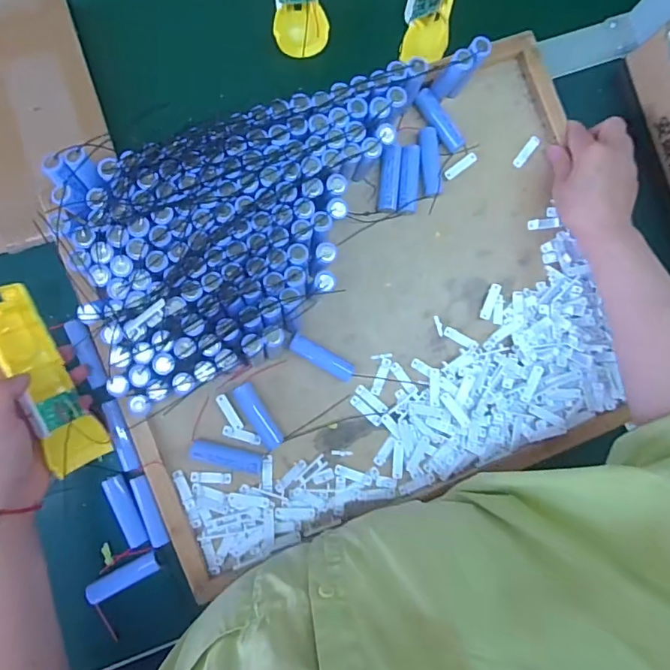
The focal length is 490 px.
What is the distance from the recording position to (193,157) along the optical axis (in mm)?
402

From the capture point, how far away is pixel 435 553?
328 millimetres

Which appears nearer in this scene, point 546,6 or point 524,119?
point 524,119

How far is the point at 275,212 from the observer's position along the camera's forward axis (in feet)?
1.349

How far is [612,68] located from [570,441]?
380 mm

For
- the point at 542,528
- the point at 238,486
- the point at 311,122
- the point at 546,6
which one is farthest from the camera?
the point at 546,6

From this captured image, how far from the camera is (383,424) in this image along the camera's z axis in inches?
18.66

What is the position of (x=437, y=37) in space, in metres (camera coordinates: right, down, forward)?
(0.098, -0.286, 0.471)

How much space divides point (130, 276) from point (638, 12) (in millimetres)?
558

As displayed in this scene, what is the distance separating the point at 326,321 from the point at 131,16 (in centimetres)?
39.4

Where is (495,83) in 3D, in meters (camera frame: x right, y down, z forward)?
(0.162, -0.254, 0.497)

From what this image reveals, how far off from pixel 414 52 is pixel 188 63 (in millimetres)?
269

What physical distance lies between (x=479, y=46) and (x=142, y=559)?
1.802ft

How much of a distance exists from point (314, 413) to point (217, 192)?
21.8 cm

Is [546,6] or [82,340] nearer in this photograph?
[82,340]

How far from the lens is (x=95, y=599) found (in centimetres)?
43.5

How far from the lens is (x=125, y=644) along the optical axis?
0.451 m

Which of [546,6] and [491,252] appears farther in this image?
[546,6]

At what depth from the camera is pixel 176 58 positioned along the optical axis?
57.1cm

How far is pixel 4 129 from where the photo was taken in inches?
17.57

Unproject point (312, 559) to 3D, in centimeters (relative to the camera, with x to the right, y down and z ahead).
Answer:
(-1.6, 16.0, 35.1)

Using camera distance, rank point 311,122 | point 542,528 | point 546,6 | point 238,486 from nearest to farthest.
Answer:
point 542,528
point 311,122
point 238,486
point 546,6

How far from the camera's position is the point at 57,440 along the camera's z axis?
0.394m
